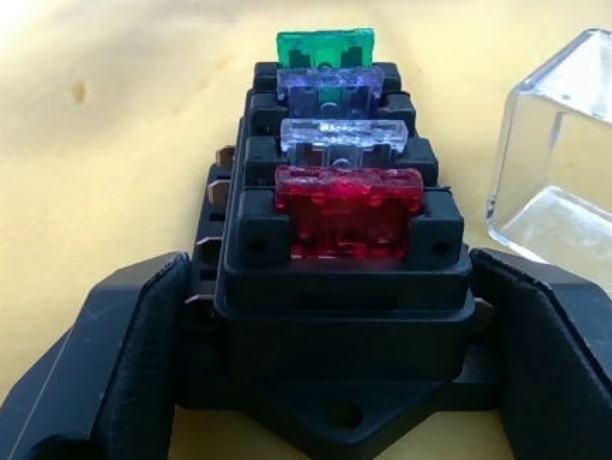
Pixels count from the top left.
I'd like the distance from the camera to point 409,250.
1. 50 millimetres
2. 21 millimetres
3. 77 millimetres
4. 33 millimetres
3
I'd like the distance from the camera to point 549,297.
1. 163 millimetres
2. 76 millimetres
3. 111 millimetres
2
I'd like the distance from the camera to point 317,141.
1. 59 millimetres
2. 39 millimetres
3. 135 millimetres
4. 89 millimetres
4
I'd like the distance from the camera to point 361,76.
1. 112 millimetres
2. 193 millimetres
1
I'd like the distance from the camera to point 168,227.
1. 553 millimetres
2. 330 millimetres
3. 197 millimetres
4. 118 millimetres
4
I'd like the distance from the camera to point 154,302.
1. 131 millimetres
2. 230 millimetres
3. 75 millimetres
3
